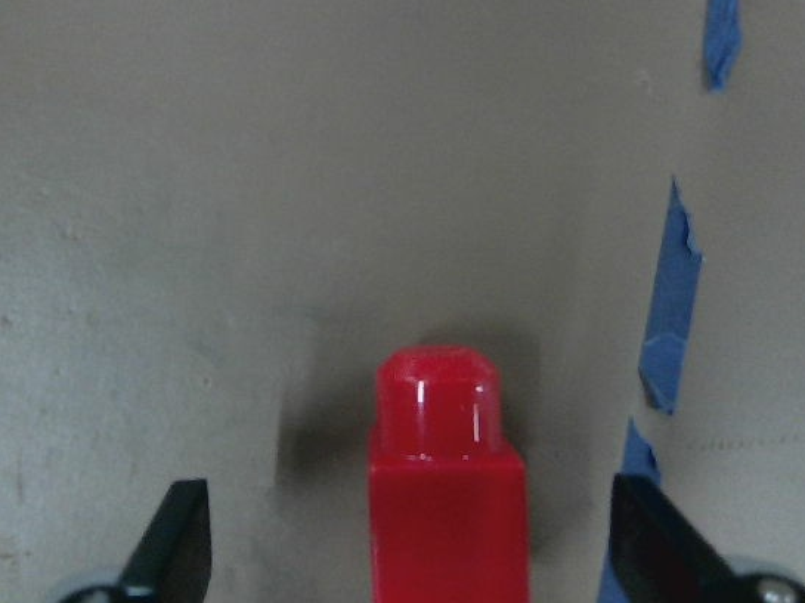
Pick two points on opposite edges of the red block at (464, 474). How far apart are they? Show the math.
Physical size ≈ 3.0 cm
Opposite edges: (370, 474), (525, 474)
Size in the image = 525 - 370 = 155 px
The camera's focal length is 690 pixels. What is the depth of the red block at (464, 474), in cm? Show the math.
Distance from the camera = focal length × physical size / size in the image = 690 × 3.0 / 155 = 13.4 cm
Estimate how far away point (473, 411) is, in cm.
13.9
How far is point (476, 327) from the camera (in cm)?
16.4
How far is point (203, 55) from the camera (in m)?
0.163
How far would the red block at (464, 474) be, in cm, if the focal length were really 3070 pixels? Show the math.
Distance from the camera = focal length × physical size / size in the image = 3070 × 3.0 / 155 = 59.4 cm
